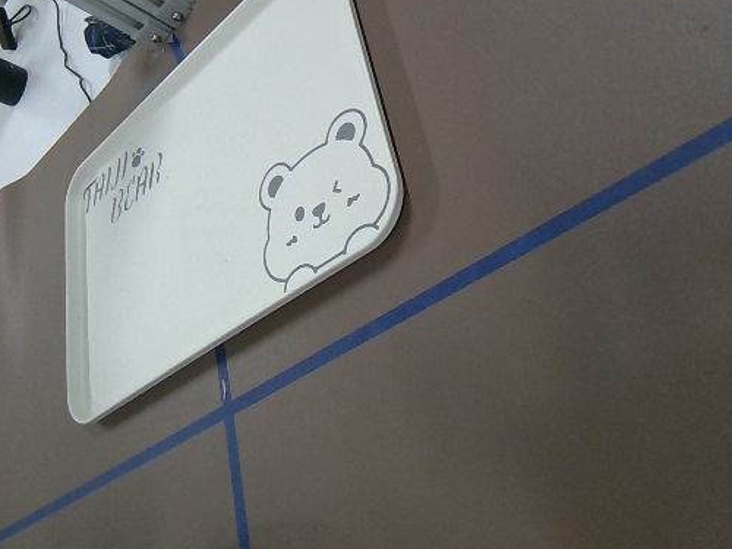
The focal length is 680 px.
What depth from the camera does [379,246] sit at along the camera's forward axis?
16.06 inches

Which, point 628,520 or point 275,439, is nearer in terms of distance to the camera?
point 628,520

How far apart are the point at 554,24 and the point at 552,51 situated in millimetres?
16

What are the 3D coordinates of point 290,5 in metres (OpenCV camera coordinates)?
(-0.057, -0.206, 0.523)

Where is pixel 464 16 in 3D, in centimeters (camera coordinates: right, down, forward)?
(5.9, -15.3, 40.3)

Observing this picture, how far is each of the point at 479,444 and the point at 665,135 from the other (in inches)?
6.75

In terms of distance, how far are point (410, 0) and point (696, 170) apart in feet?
0.743

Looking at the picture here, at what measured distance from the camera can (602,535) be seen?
0.286m

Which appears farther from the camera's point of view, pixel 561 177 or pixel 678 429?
pixel 561 177

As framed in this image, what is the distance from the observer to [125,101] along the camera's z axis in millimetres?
671

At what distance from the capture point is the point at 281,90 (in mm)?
507

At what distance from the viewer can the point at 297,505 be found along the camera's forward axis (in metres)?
0.407

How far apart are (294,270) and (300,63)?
6.22 inches

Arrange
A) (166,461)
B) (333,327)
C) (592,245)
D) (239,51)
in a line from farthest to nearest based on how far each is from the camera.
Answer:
(239,51), (166,461), (333,327), (592,245)

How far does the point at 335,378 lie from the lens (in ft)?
1.339

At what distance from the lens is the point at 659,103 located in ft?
1.020

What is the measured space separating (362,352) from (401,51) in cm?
19.2

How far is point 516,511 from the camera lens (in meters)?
0.314

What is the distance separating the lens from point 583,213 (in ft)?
1.064

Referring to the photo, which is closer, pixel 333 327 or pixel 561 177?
pixel 561 177

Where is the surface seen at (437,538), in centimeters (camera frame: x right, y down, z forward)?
(3.6, 13.3, 33.9)

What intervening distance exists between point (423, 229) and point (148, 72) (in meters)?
0.390

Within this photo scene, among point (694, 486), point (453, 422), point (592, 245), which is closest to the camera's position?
point (694, 486)
